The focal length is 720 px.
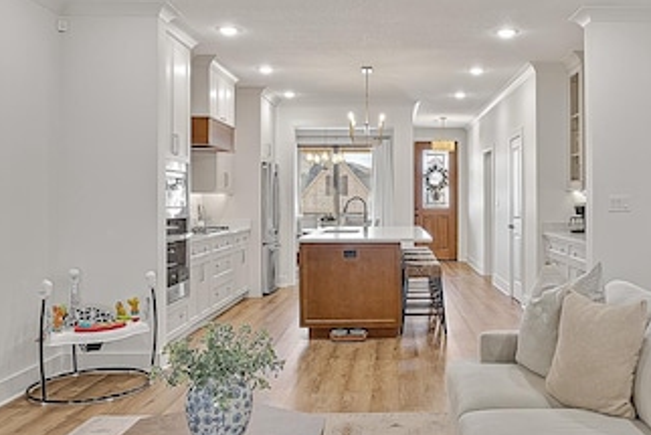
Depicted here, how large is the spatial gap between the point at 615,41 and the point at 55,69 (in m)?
3.99

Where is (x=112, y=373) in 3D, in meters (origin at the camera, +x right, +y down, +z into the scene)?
(-1.49, 1.10, 5.23)

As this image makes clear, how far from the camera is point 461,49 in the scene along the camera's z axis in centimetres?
661

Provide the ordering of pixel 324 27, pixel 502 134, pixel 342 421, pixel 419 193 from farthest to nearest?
pixel 419 193 → pixel 502 134 → pixel 324 27 → pixel 342 421

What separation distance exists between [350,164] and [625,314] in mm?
8318

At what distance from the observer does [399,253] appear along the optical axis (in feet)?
20.4

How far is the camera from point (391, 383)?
15.6 ft

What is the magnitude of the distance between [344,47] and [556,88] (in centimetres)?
228

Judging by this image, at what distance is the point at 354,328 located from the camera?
6284 millimetres

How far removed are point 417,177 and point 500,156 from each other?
13.0ft

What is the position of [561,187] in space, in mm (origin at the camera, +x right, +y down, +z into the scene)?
(2428, -310, 7273)

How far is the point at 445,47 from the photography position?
21.4ft

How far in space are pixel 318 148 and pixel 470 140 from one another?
135 inches

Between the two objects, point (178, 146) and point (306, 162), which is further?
point (306, 162)

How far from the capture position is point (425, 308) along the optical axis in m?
7.52

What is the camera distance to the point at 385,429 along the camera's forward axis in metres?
3.75

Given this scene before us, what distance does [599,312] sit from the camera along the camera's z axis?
8.52ft

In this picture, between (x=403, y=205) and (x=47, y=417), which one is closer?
(x=47, y=417)

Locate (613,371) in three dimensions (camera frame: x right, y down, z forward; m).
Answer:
(1.02, 0.54, 2.48)

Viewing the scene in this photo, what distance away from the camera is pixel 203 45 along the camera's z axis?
662cm

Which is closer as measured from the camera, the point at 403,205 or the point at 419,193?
the point at 403,205

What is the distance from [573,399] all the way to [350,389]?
2.24 m

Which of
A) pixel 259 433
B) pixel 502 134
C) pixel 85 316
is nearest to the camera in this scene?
pixel 259 433
